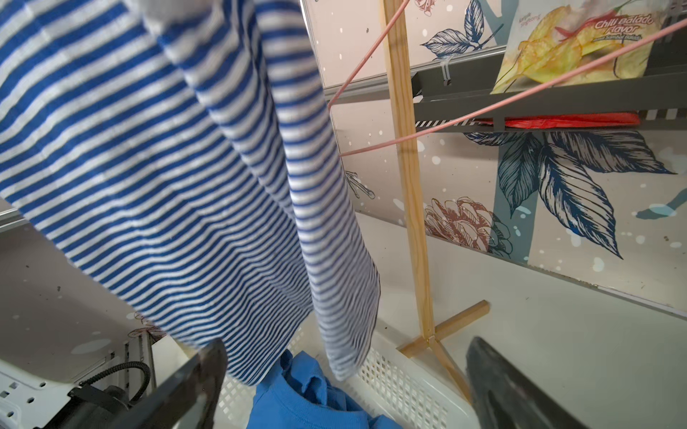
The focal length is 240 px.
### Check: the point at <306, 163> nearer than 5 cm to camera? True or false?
false

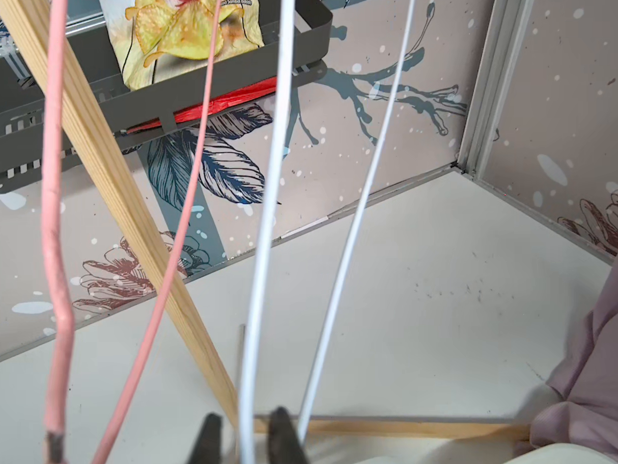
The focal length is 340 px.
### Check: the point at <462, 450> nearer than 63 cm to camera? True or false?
true

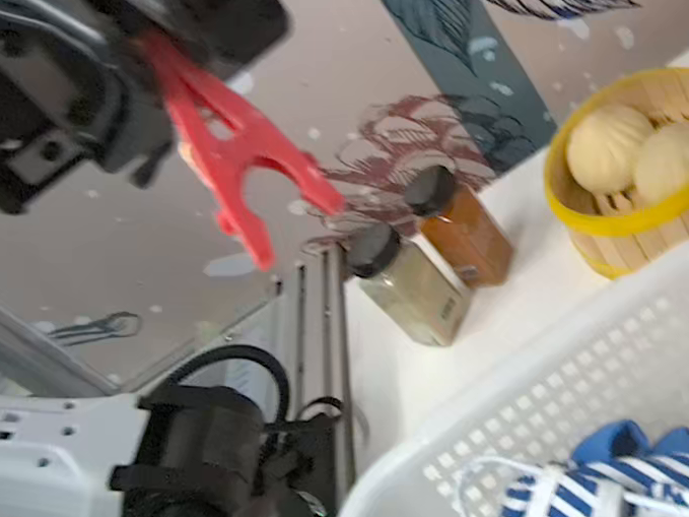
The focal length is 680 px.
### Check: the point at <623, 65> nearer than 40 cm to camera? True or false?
false

